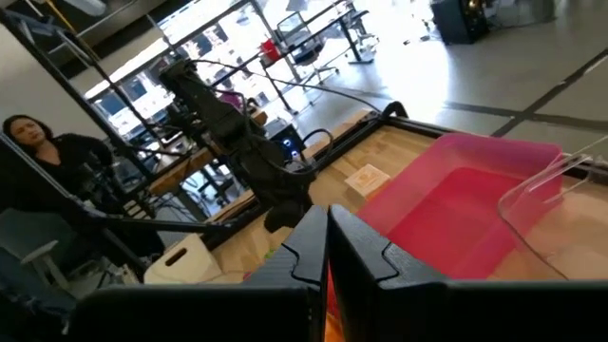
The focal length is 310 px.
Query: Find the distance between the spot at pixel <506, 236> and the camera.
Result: 0.38 m
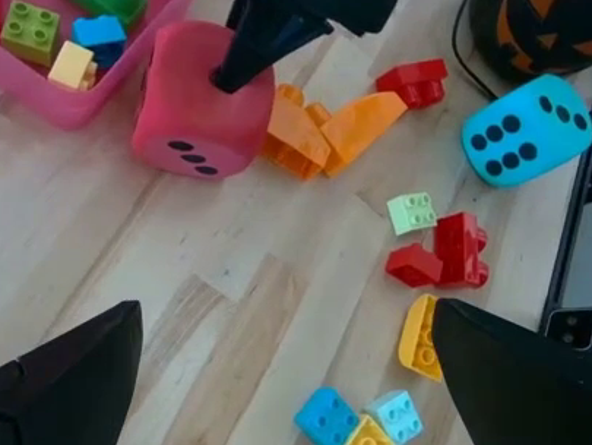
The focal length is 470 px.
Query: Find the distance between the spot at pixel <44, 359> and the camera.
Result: 0.07 m
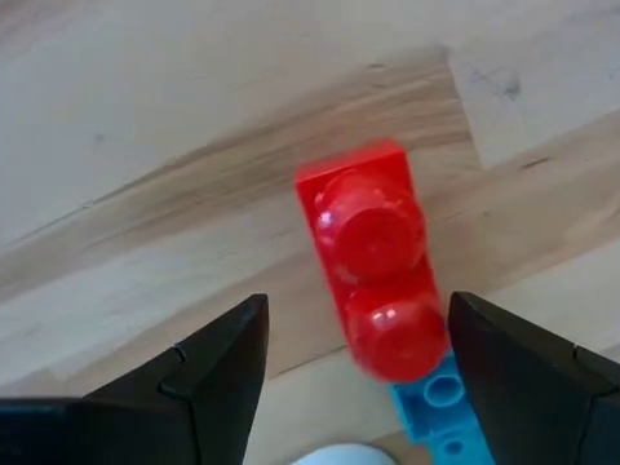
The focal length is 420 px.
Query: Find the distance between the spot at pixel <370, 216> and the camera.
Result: 0.10 m
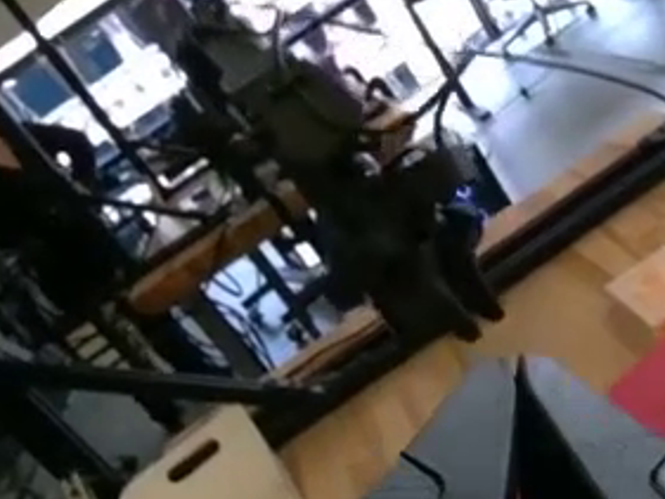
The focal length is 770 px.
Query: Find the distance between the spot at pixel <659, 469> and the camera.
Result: 0.07 m
